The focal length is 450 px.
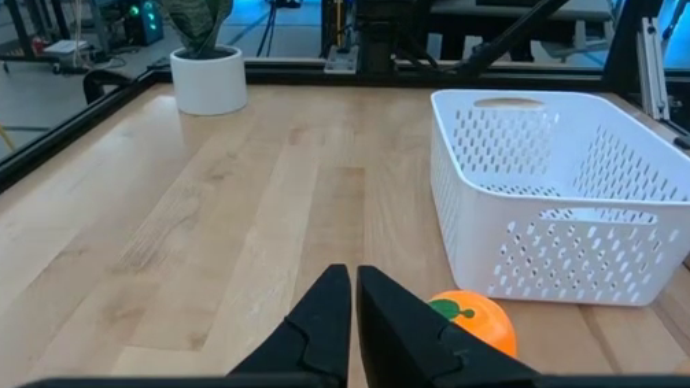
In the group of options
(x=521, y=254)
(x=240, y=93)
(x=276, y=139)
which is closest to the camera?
(x=521, y=254)

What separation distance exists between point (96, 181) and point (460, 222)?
0.353 m

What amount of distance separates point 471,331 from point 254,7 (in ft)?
13.893

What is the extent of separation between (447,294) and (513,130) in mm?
262

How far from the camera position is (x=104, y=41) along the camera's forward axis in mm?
3494

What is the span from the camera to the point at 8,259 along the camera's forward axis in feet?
1.050

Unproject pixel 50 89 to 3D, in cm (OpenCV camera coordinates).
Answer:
(-216.8, -76.7, 312.9)

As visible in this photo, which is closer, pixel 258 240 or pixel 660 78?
pixel 258 240

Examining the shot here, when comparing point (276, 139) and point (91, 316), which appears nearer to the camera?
point (91, 316)

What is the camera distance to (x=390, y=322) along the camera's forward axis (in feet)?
0.248

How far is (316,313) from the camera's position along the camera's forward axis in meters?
0.077

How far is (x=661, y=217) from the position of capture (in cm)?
25.5

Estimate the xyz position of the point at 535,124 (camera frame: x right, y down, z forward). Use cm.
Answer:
(18.4, -6.7, 44.6)

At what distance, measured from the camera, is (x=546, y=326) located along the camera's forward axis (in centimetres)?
28.3

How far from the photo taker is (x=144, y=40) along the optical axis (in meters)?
3.882

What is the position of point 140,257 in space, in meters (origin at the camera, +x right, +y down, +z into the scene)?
(-0.158, 0.049, 0.331)

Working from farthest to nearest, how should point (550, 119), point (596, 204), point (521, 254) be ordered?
point (550, 119) → point (521, 254) → point (596, 204)

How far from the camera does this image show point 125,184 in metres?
0.425

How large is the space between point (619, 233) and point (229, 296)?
0.798 feet

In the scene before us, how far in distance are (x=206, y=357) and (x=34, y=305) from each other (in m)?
0.132

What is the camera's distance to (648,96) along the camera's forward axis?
62.3 cm

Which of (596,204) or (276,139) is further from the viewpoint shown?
(276,139)

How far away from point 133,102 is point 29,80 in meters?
3.535
